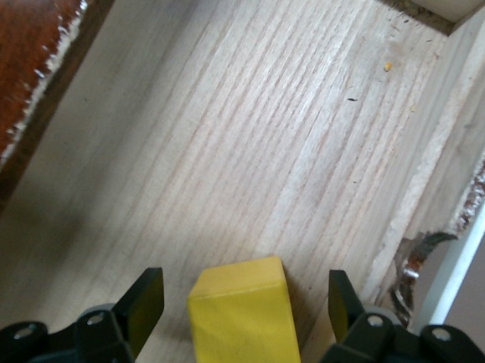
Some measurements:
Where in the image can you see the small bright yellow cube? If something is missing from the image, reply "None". (243, 313)
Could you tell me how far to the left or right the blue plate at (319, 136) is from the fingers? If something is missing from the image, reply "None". None
